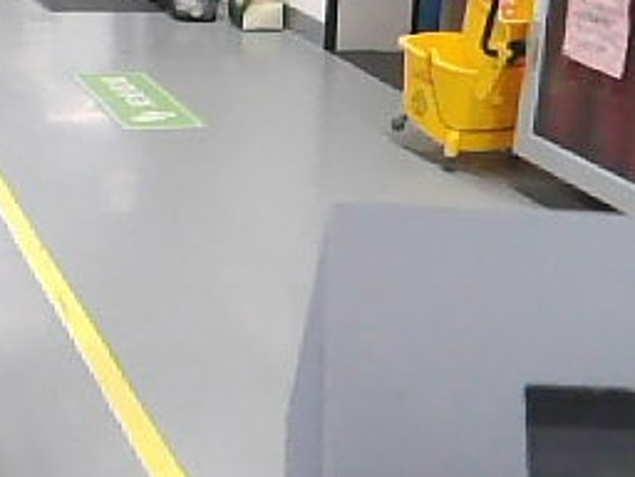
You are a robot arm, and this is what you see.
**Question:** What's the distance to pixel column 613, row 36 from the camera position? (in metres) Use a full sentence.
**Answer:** The depth of pixel column 613, row 36 is 3.24m.

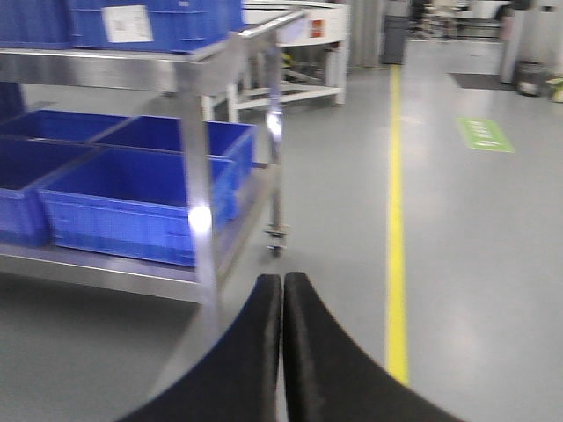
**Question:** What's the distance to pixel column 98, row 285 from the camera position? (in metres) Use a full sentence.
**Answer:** The depth of pixel column 98, row 285 is 1.07m.

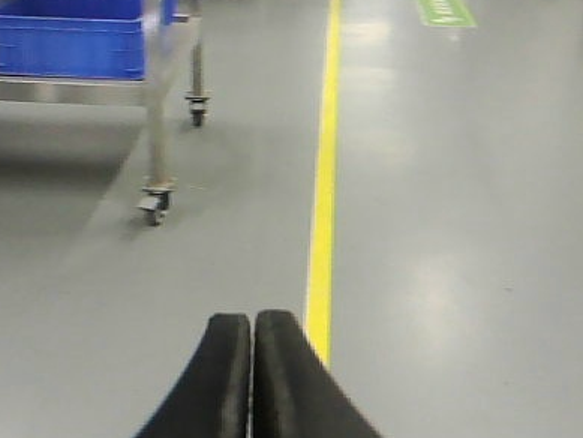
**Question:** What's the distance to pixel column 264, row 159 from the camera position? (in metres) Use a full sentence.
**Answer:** The depth of pixel column 264, row 159 is 2.46m.

